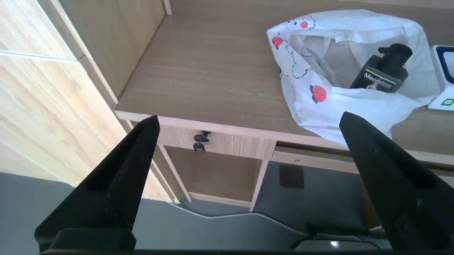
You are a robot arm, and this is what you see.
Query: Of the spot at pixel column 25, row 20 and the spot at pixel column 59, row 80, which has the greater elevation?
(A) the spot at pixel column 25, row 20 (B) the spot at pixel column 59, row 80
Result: (A)
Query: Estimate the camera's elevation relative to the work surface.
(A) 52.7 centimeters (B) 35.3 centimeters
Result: (B)
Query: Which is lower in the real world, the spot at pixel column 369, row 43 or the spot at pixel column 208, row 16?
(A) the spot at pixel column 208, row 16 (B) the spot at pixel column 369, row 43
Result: (A)
